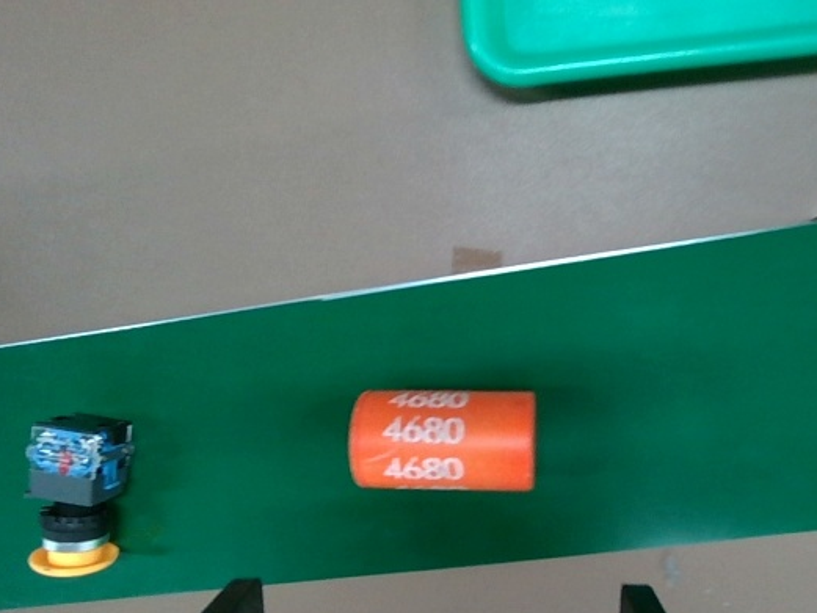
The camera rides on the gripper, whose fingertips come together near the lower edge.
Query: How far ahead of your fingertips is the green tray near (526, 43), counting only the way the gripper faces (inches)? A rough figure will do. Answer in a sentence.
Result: Depth-wise, along the approach, the green tray near (526, 43) lies in front of the fingers by 8in.
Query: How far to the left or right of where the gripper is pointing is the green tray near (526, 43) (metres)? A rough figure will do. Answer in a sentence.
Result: I need to move sideways to line up with the green tray near (526, 43), and the move is 0.03m right.
